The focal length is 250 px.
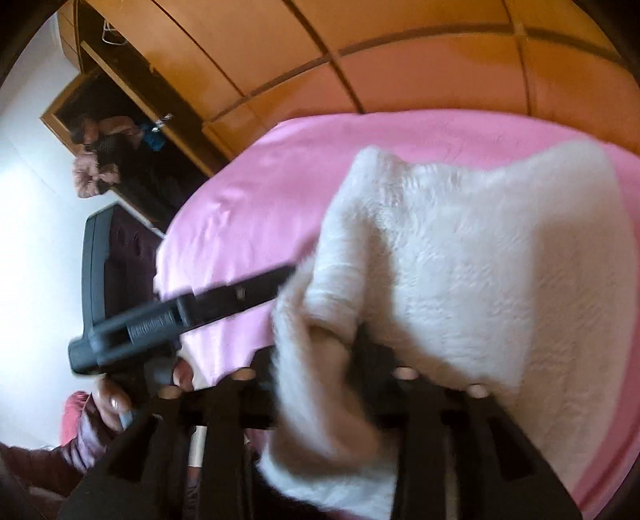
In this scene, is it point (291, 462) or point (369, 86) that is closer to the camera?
point (291, 462)

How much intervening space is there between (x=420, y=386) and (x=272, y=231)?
33.6cm

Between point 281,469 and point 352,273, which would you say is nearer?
point 281,469

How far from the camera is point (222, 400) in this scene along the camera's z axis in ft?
0.21

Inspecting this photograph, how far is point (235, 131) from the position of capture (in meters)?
0.80

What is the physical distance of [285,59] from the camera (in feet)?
1.35

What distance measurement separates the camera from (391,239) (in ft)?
0.44

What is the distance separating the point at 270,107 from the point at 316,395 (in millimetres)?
748

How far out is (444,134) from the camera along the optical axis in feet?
0.96

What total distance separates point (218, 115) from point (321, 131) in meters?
0.55

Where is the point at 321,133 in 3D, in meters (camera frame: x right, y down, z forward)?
(0.004, -0.284, 0.469)

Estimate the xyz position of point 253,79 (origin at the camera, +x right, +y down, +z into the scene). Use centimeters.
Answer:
(-18.7, -52.2, 51.9)

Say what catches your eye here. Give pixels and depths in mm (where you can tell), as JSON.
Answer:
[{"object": "dark red sleeve", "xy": [60, 456]}, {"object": "bedcover", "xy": [248, 208], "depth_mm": 452}]

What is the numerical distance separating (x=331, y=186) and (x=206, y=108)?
0.78 meters

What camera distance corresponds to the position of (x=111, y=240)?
0.14m

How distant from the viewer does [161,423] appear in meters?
0.05

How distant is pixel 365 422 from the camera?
0.242 feet

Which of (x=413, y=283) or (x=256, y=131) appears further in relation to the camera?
(x=256, y=131)
